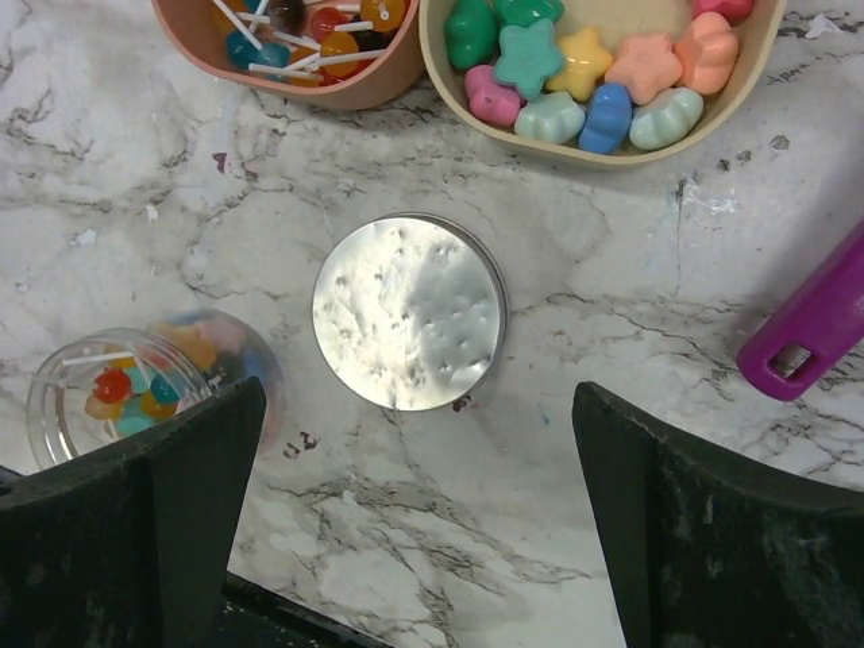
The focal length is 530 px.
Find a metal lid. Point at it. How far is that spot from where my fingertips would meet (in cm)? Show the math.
Where the fingertips would meet: pixel (415, 397), depth: about 14.9 cm
Metal lid: pixel (409, 303), depth: about 21.9 cm
Ahead = object depth - fingertip depth = 21.9 - 14.9 = 7.0 cm
Right of the fingertips: about -0.5 cm
Down from the fingertips: about -3.0 cm
Straight-line distance = sqrt(ahead^2 + right^2 + down^2) = sqrt(7.0^2 + (-0.5)^2 + (-3.0)^2) = 7.6 cm
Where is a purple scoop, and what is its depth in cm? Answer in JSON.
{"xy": [817, 324], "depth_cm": 16.9}
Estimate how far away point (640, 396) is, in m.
0.21
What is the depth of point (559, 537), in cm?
23.5
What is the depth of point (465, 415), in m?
0.23
